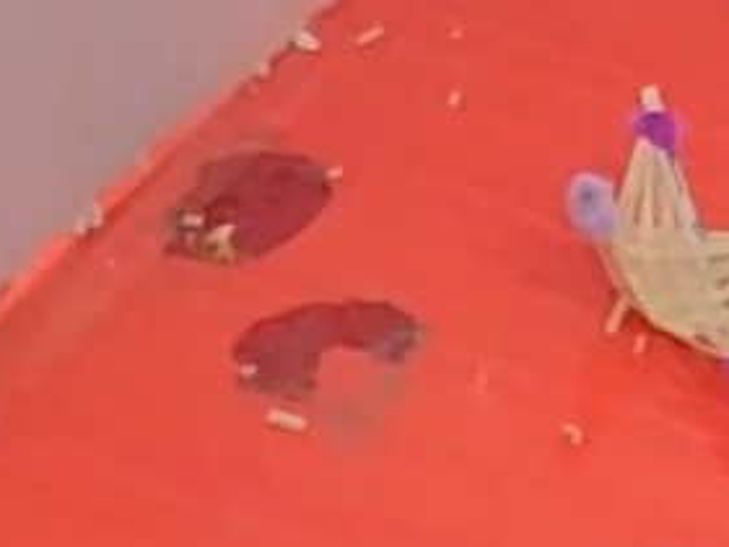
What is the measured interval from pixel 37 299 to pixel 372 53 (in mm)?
168

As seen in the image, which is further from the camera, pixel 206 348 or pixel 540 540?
pixel 206 348

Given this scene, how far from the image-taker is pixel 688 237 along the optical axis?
21.02 inches

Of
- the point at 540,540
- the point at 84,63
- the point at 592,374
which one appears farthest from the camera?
the point at 84,63

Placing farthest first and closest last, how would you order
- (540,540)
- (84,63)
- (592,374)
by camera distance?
(84,63), (592,374), (540,540)

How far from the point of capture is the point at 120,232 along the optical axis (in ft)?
1.808

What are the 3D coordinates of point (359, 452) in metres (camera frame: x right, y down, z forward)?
(-0.001, 0.050, 0.485)

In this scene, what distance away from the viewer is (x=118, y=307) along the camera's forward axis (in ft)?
1.727

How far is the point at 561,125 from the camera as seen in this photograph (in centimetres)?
59.6

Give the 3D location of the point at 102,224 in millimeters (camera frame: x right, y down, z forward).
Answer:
(-82, -16, 552)

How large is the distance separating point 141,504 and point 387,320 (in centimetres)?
9.7

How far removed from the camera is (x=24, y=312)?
1.713 feet

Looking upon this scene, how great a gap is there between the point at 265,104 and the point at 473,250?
0.104 m

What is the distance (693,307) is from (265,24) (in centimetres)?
19.8

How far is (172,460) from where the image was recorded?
1.584 ft

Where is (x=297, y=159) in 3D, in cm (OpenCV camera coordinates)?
(-2.2, -3.8, 58.1)

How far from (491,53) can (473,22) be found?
2.0cm

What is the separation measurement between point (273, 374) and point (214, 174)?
0.315ft

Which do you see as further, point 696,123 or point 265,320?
point 696,123

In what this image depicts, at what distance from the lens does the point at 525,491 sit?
18.66 inches

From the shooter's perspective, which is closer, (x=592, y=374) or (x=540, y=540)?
(x=540, y=540)

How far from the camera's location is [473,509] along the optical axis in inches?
18.47

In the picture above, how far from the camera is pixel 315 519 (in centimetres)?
46.6
